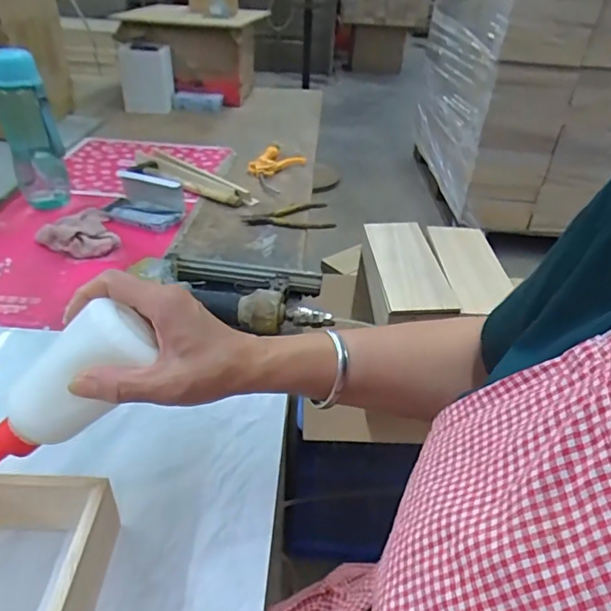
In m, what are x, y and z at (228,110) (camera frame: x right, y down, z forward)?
(-0.214, -0.539, 1.378)

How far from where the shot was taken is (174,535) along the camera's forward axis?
1.248 ft

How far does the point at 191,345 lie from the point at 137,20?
1319mm

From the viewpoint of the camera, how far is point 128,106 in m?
1.289

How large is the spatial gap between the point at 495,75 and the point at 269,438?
1760mm

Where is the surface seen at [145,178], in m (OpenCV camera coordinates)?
(-0.265, -0.211, 0.823)

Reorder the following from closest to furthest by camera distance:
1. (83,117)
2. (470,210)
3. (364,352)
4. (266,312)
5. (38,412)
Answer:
(38,412) < (364,352) < (266,312) < (83,117) < (470,210)

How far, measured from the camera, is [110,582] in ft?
1.150

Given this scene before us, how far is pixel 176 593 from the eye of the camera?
0.343 metres

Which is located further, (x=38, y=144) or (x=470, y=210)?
(x=470, y=210)

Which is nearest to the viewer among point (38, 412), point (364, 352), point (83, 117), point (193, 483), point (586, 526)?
point (586, 526)

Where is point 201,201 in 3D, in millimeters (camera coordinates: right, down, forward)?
(-185, -184, 884)

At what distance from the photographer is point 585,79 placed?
68.94 inches

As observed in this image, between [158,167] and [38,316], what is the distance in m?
0.455

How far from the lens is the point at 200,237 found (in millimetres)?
788

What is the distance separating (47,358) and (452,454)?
10.18 inches

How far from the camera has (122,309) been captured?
336 millimetres

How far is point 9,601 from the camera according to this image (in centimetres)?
33.4

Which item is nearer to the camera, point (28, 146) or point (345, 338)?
point (345, 338)

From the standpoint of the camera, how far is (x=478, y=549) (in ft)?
0.539

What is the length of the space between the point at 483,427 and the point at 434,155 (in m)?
2.399

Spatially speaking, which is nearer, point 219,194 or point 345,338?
point 345,338

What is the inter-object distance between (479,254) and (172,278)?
1.910ft
